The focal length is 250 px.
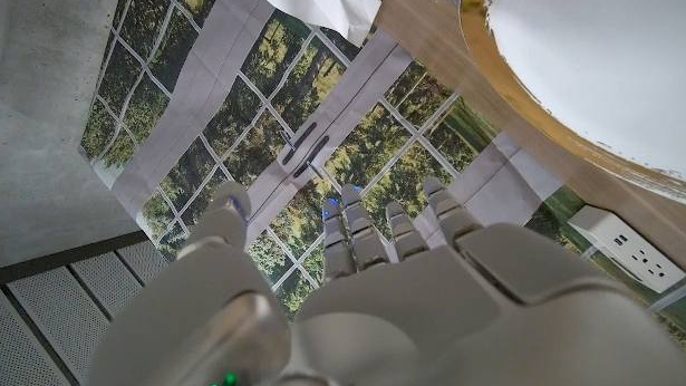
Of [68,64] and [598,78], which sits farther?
[68,64]

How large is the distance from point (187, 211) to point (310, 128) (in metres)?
0.420

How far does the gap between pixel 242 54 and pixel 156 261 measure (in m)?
1.416

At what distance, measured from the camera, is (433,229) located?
53.4 centimetres

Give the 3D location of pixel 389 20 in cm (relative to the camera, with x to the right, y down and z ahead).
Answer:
(8.8, -29.8, 47.7)

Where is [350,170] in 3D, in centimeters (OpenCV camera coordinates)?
(1.8, -4.8, 57.6)

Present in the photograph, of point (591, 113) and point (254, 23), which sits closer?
point (591, 113)

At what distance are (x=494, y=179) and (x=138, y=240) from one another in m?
1.897

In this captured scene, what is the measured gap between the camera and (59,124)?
2.910 feet

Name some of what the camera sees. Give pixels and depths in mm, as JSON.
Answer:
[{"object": "plate", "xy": [593, 84], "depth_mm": 206}]

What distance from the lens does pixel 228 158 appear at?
673 mm

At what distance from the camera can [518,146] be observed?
19.70 inches

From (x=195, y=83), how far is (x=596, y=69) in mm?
826

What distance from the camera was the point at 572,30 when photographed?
0.599ft

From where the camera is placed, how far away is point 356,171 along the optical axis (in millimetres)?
573

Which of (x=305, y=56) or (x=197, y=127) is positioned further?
(x=197, y=127)

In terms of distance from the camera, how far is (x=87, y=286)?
3.912ft

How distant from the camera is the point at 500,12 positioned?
0.208 meters
